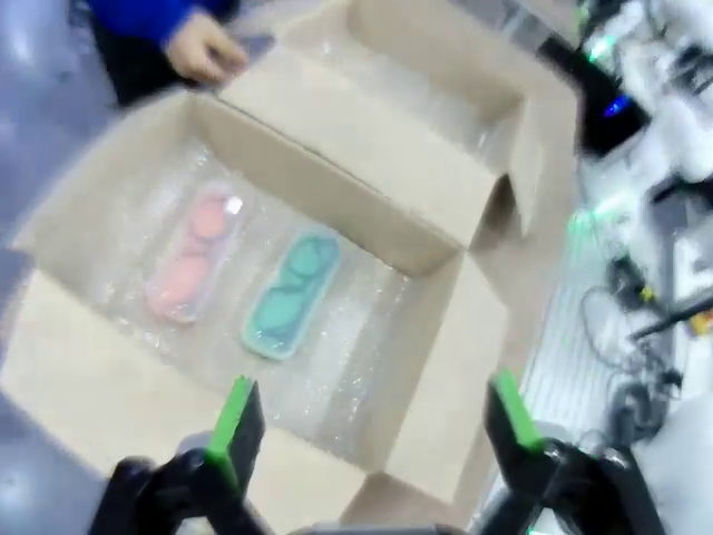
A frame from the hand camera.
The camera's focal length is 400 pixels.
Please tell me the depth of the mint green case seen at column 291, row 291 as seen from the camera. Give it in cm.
43.0 cm
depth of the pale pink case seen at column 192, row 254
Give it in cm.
43.0 cm
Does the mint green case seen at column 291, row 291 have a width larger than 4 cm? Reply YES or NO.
YES
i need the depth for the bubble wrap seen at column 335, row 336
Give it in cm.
45.5 cm
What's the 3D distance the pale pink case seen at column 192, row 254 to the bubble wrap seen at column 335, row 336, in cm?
18.8 cm
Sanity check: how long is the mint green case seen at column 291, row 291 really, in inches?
6.1 in
